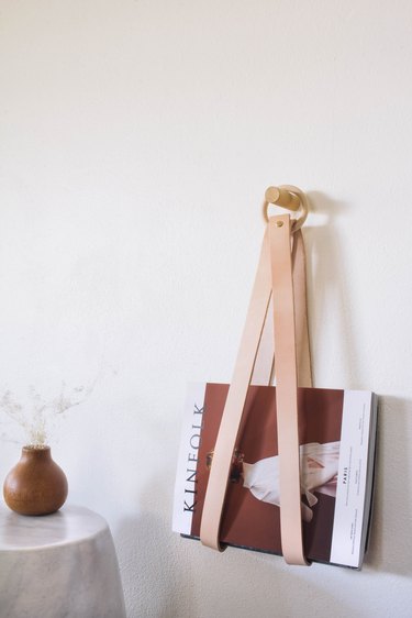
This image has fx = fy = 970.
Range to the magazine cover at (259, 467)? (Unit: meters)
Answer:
1.46 meters
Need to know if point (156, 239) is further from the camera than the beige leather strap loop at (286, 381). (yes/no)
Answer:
yes
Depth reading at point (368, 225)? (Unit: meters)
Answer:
1.46 meters
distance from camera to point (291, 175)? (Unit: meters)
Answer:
1.54 meters
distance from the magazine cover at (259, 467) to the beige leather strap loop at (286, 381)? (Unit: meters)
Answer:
0.14 meters
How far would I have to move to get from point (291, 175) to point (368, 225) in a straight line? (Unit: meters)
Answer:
0.16 meters
